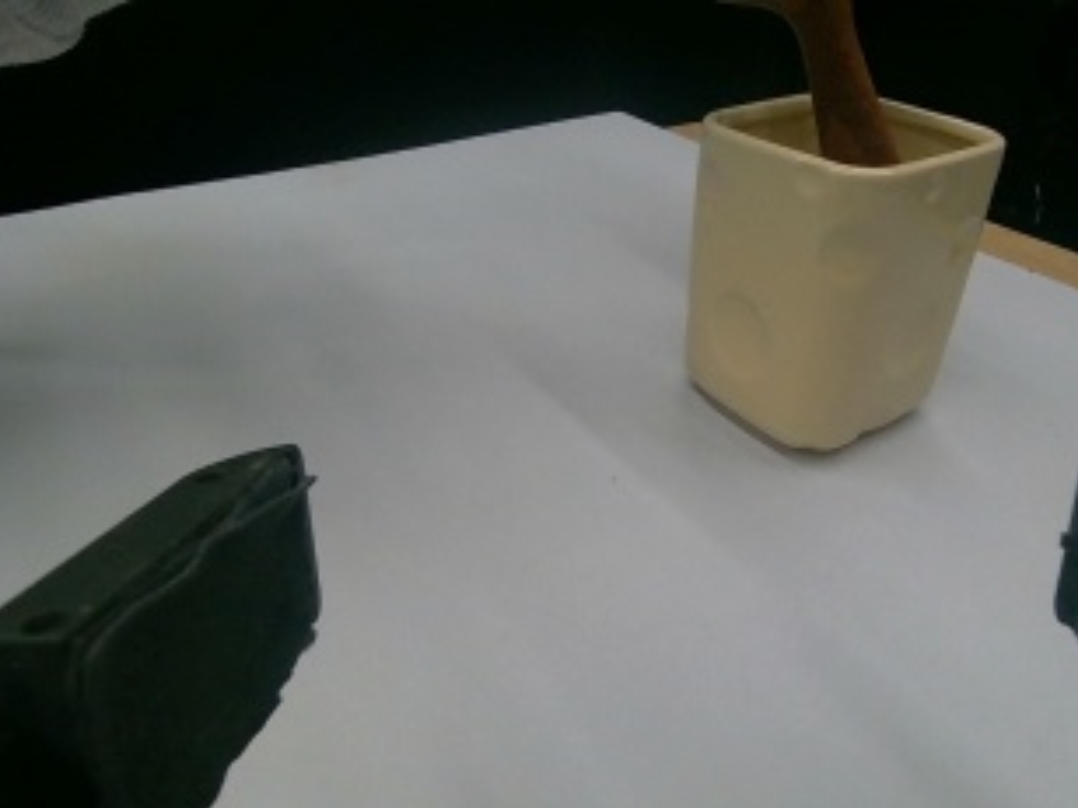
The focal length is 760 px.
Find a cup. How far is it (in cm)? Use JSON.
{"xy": [831, 292], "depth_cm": 24.0}
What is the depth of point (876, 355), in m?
0.26
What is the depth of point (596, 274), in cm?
41.1
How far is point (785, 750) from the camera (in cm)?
19.1
